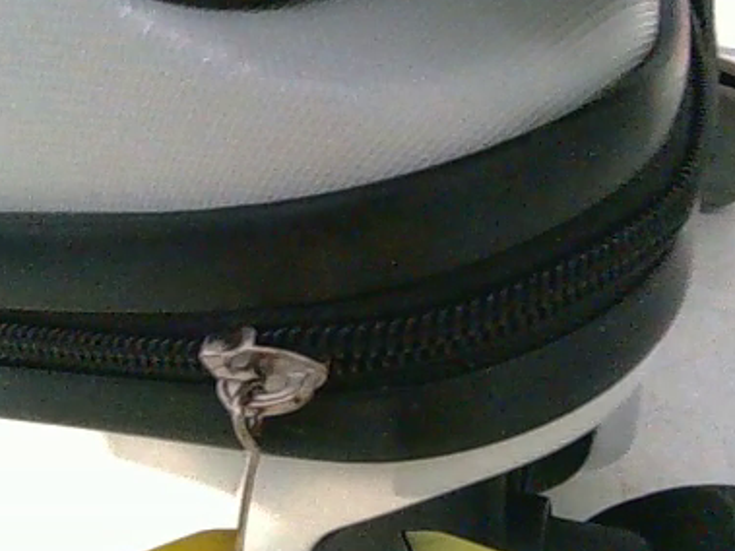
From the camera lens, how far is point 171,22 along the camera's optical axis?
0.244 feet

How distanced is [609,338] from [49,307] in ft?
0.227

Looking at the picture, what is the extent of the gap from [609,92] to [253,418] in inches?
2.14

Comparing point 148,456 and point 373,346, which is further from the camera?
point 148,456

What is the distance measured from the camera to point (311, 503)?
4.29 inches

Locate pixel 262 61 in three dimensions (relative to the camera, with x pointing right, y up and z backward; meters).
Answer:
(-0.010, 0.021, -0.076)

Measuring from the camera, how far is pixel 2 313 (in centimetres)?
9.3

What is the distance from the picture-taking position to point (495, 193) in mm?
82

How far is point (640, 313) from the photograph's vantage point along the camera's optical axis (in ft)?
0.320

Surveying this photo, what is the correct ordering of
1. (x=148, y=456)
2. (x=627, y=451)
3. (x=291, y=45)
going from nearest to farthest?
(x=291, y=45) → (x=148, y=456) → (x=627, y=451)

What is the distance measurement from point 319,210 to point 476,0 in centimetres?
2.6

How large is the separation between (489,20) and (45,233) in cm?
5.4

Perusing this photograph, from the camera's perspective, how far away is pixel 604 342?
0.096 metres

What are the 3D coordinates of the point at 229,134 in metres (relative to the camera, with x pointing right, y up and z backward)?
(-0.014, 0.015, -0.078)

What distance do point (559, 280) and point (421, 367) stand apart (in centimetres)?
1.9

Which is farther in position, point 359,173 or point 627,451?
point 627,451

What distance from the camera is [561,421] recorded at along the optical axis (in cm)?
9.9

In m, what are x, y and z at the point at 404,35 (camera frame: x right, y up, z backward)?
(0.004, 0.024, -0.077)

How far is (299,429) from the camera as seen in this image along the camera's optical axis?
9.4cm

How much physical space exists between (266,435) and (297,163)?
0.036 metres

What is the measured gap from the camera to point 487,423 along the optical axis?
0.312ft

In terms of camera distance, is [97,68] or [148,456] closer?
[97,68]

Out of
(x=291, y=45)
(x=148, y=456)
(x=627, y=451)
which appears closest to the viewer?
(x=291, y=45)
